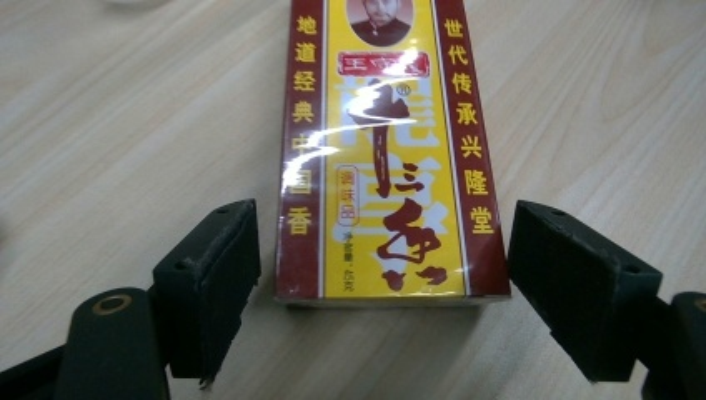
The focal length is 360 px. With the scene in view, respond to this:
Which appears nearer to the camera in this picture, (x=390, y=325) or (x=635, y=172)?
(x=390, y=325)

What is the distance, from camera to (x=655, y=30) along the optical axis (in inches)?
6.07

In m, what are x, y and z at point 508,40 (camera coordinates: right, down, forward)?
(0.065, -0.066, 0.149)

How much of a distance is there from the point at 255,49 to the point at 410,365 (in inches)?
5.00

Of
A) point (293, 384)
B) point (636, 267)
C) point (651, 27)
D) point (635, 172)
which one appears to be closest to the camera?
point (636, 267)

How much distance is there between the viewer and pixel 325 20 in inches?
4.88

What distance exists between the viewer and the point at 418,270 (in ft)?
0.319

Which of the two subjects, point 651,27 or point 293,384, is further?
point 651,27

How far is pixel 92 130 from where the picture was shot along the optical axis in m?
0.127

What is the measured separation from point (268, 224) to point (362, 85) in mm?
54

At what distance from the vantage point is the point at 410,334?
4.34 inches

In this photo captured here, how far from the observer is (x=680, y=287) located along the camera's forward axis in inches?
4.64

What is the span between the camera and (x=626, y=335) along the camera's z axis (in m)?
0.065

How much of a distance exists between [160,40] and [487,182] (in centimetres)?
13.3

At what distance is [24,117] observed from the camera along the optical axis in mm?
128

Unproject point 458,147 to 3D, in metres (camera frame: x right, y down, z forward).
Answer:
(0.032, -0.016, 0.110)

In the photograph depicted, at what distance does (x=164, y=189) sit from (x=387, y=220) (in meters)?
0.077

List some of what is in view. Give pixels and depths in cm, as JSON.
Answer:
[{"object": "yellow-and-red box", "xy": [387, 157], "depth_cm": 10.7}]
